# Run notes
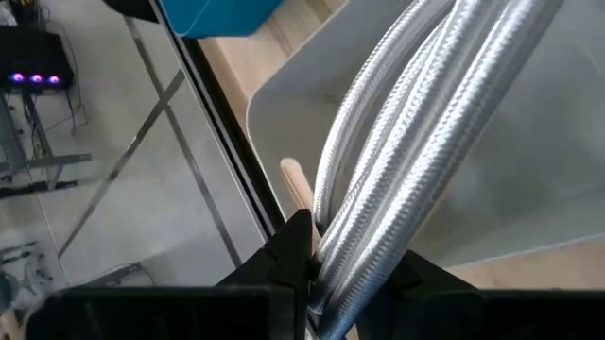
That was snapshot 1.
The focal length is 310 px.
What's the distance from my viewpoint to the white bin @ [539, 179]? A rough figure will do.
17 cm
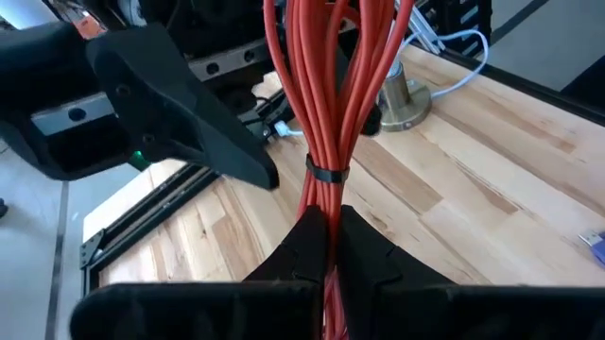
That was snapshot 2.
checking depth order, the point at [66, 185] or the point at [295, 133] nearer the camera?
the point at [295, 133]
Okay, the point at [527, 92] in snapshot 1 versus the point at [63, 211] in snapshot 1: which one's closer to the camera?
the point at [527, 92] in snapshot 1
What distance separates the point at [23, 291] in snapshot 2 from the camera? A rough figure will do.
221 cm
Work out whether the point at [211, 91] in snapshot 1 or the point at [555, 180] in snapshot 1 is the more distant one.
the point at [211, 91] in snapshot 1
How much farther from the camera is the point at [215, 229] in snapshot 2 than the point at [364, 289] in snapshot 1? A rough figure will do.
46 cm
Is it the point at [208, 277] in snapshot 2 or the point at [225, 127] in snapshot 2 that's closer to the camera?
the point at [225, 127] in snapshot 2
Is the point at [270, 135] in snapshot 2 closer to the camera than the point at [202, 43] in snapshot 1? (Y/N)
N
